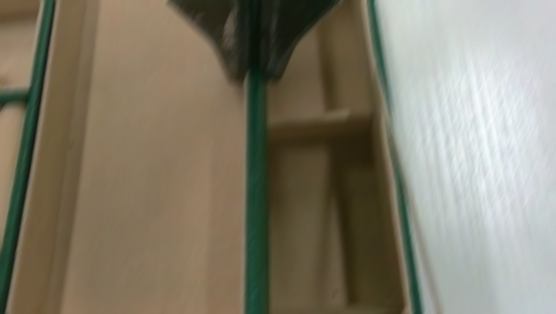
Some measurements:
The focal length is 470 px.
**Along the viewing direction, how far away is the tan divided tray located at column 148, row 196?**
Estimated at 135 millimeters.

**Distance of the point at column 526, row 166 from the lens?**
It's roughly 218 millimeters from the lens.

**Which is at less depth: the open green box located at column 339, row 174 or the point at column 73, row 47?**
The point at column 73, row 47 sits closer.

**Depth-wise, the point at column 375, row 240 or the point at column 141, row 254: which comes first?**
The point at column 141, row 254 sits closer.

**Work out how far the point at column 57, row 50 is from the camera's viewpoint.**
About 140 millimeters from the camera.

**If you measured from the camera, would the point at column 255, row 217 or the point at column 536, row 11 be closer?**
The point at column 255, row 217, it seems.

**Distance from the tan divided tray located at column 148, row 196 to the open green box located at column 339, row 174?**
Somewhere around 102 millimeters.

